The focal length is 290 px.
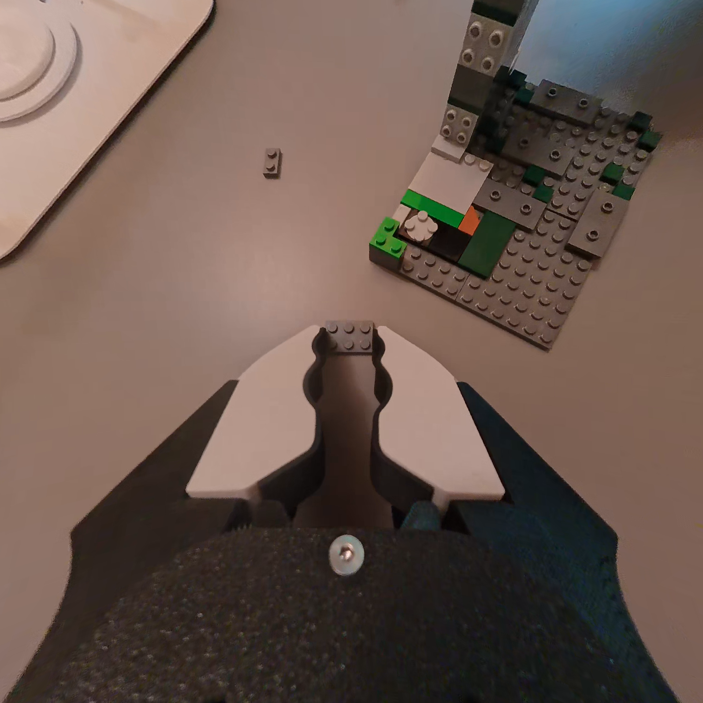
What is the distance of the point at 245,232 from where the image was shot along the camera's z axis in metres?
0.16

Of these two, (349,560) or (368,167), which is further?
(368,167)

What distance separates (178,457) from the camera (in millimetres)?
68

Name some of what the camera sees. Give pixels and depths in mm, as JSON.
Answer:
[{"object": "dark grey two-by-three plate", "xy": [350, 338], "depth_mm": 147}, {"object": "grey baseplate", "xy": [532, 296], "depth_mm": 143}]

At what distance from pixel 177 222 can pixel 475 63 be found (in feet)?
0.52

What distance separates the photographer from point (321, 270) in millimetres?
155

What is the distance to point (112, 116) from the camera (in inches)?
6.74

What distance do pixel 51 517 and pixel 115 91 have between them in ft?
0.77

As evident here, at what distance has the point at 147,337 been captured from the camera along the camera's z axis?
0.505ft

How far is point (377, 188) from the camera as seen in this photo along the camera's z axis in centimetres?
16.0

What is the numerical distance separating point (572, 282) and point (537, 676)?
152 mm

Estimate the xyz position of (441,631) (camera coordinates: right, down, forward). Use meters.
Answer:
(0.013, 0.039, 0.041)

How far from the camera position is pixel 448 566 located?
48mm

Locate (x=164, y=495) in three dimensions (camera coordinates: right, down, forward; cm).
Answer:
(-3.8, 3.0, 6.1)

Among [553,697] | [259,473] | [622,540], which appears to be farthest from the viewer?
[622,540]

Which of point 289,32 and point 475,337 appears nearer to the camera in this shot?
point 475,337

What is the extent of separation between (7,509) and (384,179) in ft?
0.83

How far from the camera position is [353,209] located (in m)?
0.16
